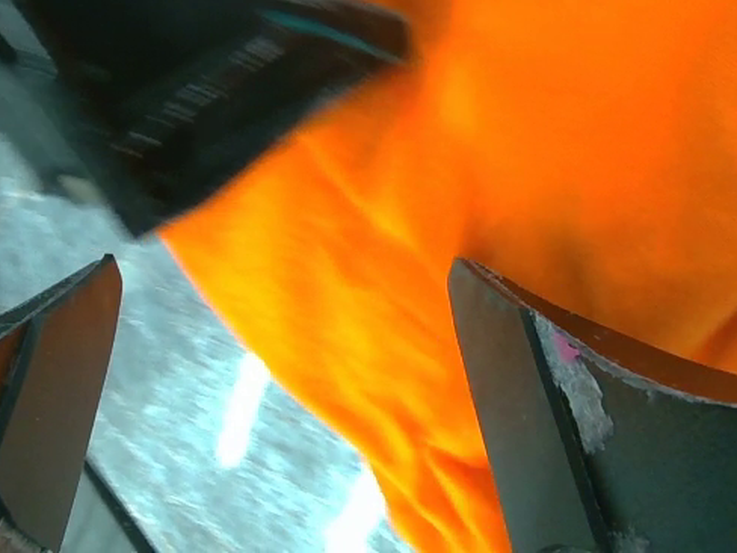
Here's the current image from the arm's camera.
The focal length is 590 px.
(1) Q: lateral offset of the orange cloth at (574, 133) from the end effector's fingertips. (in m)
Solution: right by 0.067 m
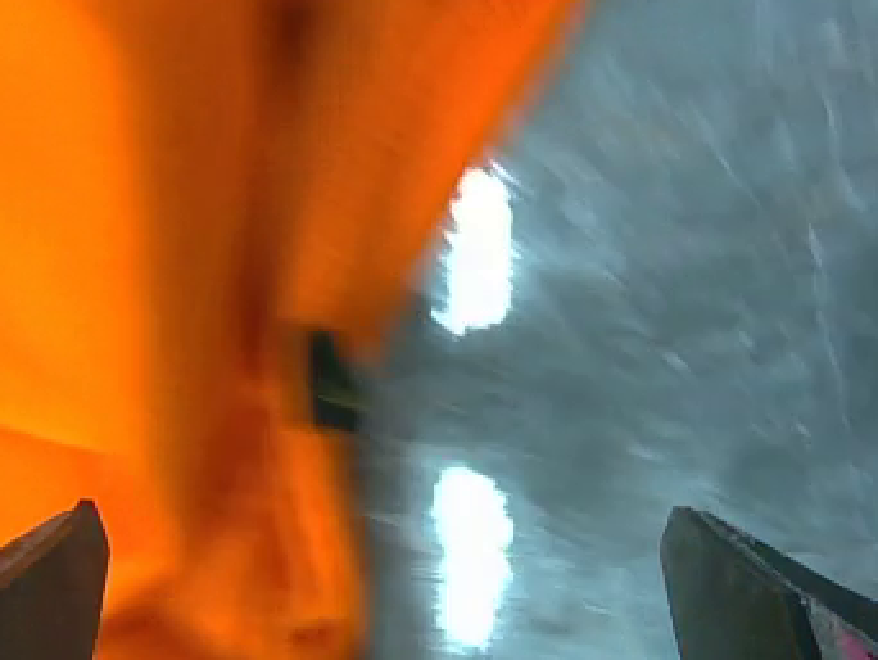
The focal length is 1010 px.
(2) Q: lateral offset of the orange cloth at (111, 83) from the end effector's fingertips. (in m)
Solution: left by 0.042 m
